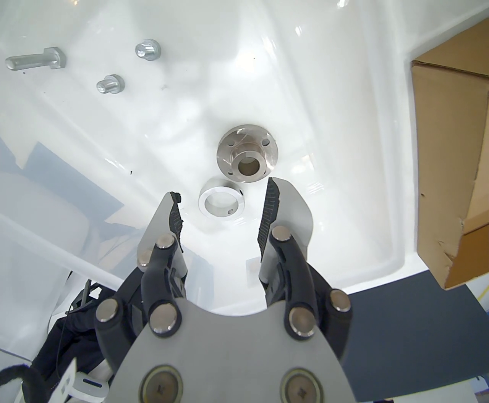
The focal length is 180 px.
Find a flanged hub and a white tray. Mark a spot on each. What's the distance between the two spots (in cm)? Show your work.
Flanged hub: at (247, 153), depth ~ 15.0 cm
White tray: at (344, 113), depth ~ 14.9 cm
Offset across the image ~ 9.0 cm
Depth offset = 15.0 - 14.9 = 0.1 cm
Straight-line distance = sqrt(offset across the image**2 + depth offset**2) = sqrt(9.0**2 + 0.1**2) = 9.0 cm
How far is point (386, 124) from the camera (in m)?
0.154
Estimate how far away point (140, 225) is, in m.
0.240
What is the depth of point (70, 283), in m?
0.267
